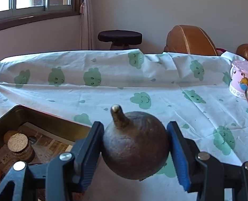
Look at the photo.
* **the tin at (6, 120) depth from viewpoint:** 20.2 centimeters
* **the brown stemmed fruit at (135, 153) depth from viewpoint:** 9.2 centimeters
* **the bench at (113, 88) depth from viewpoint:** 37.6 centimeters
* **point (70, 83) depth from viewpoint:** 38.0 centimeters
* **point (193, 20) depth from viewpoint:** 207.5 centimeters
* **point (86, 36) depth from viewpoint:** 217.8 centimeters
